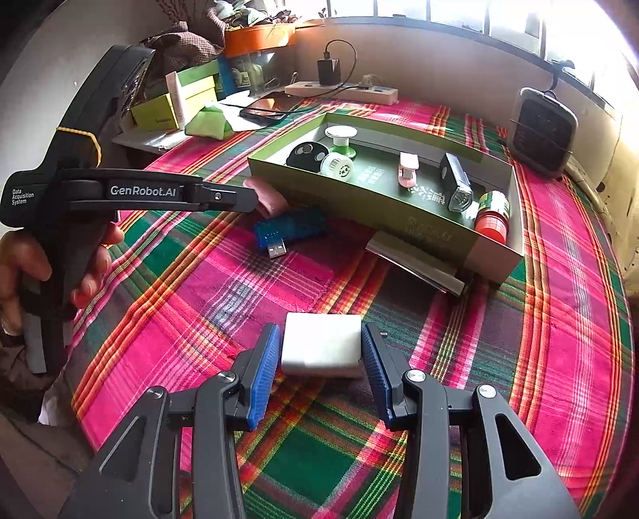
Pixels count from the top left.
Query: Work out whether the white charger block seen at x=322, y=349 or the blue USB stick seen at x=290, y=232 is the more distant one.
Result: The blue USB stick sits farther back.
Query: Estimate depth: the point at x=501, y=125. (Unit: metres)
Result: Somewhere near 0.377 m.
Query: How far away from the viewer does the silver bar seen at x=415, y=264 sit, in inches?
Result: The silver bar seen at x=415, y=264 sits about 6.2 in away.
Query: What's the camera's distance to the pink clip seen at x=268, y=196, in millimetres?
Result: Maybe 192 mm.
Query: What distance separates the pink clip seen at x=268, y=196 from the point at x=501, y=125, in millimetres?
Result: Straight line: 568 mm.
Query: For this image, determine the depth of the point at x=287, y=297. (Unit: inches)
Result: It's 6.3 in away.
